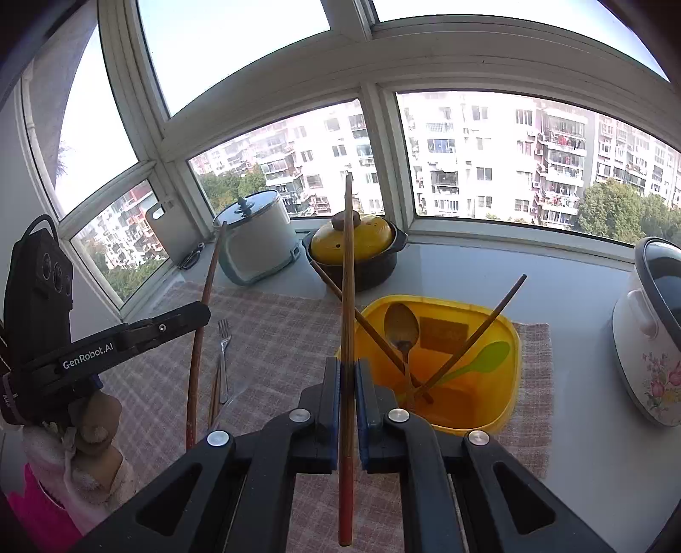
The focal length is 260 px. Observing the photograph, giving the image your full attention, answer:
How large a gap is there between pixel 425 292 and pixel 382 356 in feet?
0.672

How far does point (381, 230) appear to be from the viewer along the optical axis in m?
0.431

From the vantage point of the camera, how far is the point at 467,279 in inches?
16.64

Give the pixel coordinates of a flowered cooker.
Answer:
(651,340)

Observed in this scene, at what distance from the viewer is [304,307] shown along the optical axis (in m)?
0.468

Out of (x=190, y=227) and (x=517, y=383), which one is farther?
(x=190, y=227)

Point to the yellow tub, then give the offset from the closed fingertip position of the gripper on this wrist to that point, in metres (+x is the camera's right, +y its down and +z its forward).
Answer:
[507, 409], offset (0.107, 0.038, 0.007)

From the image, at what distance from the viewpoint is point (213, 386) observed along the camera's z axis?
38.2cm

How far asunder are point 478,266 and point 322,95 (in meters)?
0.437

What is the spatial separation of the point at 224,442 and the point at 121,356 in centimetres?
8.5

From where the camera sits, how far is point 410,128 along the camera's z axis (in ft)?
1.368

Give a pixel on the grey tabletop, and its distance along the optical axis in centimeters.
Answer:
(481, 277), 41.9 centimeters

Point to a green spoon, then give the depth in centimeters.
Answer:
(485, 357), 20.3 centimeters

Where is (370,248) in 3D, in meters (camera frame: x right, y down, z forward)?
(0.045, -0.077, 0.410)

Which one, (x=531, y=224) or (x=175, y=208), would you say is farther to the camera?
(x=175, y=208)

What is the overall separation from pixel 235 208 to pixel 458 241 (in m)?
0.502

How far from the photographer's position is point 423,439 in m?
0.067

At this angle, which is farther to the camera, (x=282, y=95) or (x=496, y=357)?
(x=282, y=95)

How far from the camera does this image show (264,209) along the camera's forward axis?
1.613 feet

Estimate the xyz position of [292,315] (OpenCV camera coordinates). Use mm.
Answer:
(-90, 34, 460)

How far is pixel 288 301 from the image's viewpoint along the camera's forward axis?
0.491 m

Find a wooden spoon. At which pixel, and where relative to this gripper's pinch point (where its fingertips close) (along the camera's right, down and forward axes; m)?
(400, 326), offset (0.054, -0.008, 0.116)
